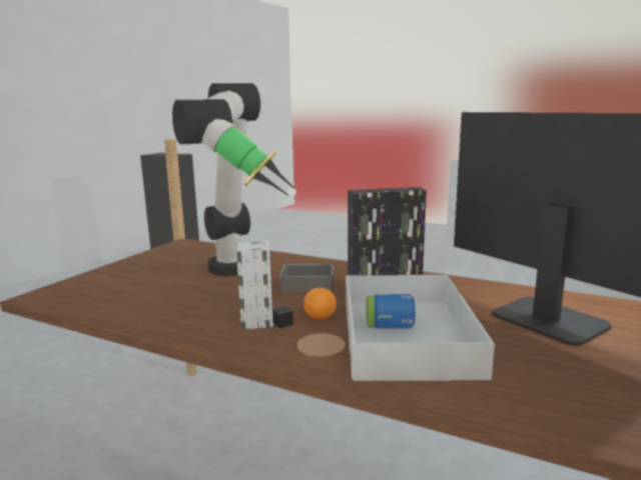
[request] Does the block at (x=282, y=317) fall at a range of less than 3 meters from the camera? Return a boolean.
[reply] True
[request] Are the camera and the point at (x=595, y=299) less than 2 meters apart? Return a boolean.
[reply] True
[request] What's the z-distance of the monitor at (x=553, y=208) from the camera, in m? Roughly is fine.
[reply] 1.1
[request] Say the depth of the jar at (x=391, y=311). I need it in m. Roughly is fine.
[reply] 1.1
